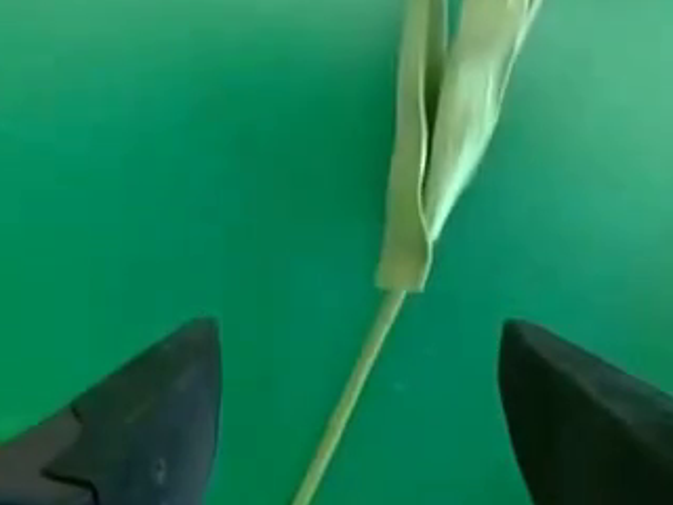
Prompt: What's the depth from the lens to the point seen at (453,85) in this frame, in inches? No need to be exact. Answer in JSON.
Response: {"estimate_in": 7}

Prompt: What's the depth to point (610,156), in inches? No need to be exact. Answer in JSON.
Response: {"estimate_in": 8}

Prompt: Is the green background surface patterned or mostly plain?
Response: Mostly plain

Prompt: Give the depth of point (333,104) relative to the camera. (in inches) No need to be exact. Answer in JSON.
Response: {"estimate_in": 7}

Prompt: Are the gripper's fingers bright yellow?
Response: No, they are dark

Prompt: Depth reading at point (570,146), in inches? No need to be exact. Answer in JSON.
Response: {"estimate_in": 7}

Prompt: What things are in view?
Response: A pale folded, leaf-like item on a thin stem, two dark gripper fingers, and a green surface

